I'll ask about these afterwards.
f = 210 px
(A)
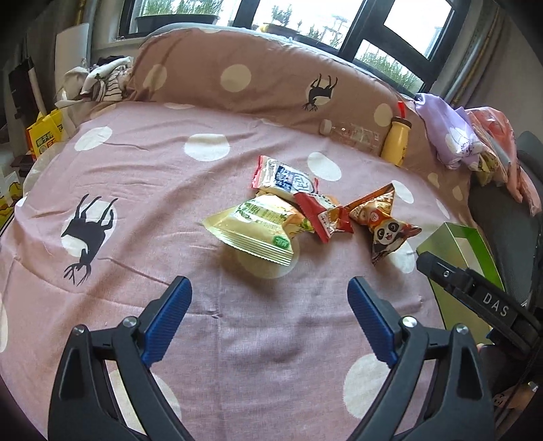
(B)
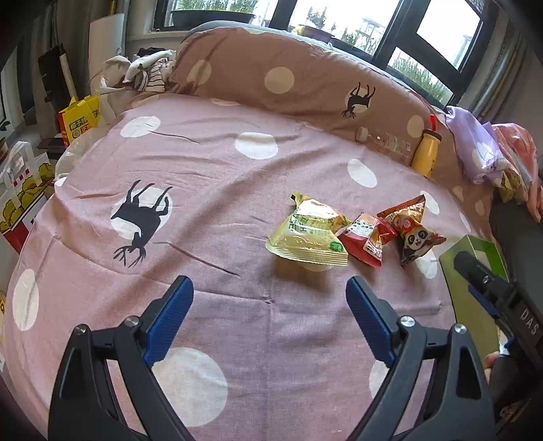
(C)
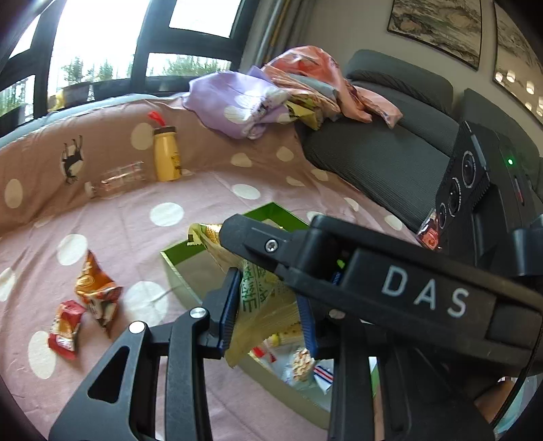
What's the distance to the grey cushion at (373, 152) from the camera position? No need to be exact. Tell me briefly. Roughly 26 inches from the viewpoint.
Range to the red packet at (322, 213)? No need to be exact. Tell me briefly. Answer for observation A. 9 inches or so.
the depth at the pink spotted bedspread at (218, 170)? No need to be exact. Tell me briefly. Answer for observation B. 10 inches or so.
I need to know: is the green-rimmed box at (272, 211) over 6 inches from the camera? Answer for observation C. yes
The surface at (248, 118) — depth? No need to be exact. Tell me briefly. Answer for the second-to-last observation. I'd estimate 14 inches.
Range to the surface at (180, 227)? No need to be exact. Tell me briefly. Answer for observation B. That's 7 inches.
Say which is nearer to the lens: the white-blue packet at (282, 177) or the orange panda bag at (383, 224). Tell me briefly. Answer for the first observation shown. Looks like the orange panda bag.
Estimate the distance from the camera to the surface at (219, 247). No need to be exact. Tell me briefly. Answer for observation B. The depth is 8 inches.
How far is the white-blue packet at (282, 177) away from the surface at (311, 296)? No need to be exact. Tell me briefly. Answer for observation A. Straight line: 6 inches.
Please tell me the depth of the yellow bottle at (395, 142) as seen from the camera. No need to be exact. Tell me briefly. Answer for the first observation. Around 19 inches.
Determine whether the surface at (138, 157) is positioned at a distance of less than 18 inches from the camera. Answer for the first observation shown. yes
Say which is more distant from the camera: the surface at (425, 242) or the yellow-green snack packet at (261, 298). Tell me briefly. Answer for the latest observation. The surface at (425, 242) sits farther back.
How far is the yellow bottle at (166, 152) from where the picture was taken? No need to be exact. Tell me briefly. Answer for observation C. 18 inches or so.
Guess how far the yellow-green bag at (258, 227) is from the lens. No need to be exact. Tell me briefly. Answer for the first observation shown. Around 7 inches.
